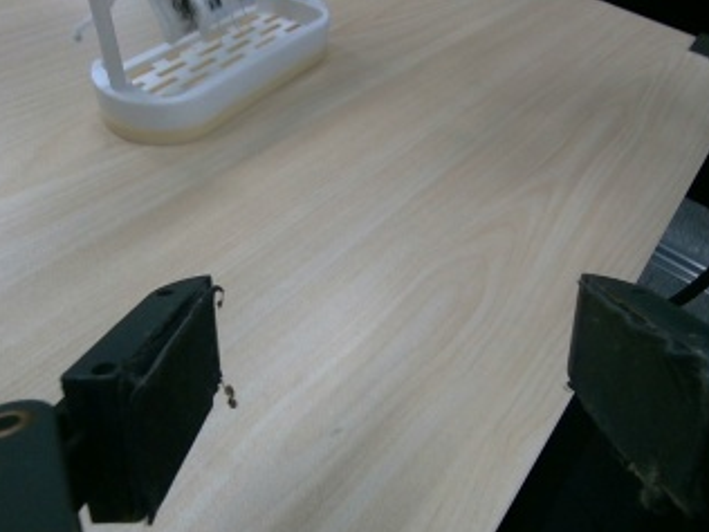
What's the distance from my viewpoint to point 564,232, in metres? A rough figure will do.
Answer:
It's 0.25 m away.
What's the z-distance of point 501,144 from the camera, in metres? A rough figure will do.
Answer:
It's about 0.29 m away.
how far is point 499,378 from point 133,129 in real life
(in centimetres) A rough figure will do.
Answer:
Approximately 21 cm.
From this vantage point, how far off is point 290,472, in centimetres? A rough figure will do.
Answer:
The depth is 15 cm.
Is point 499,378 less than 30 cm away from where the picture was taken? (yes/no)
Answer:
Yes
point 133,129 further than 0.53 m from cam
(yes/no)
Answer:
No
